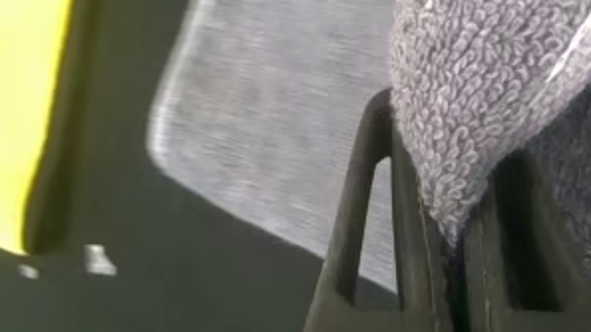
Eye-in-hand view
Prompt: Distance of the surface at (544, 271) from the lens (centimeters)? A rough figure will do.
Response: 9 centimeters

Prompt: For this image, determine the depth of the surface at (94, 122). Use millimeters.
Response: 303 millimeters

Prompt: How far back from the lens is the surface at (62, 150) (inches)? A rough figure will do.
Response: 12 inches

